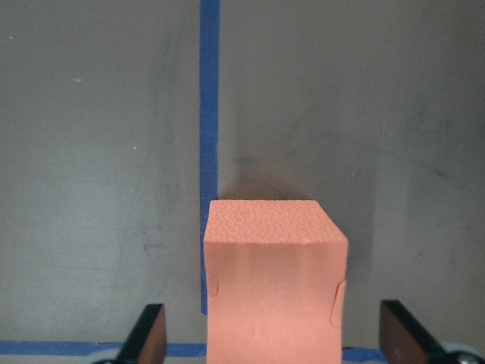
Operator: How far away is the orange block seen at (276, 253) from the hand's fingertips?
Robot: Estimated at 34 mm.
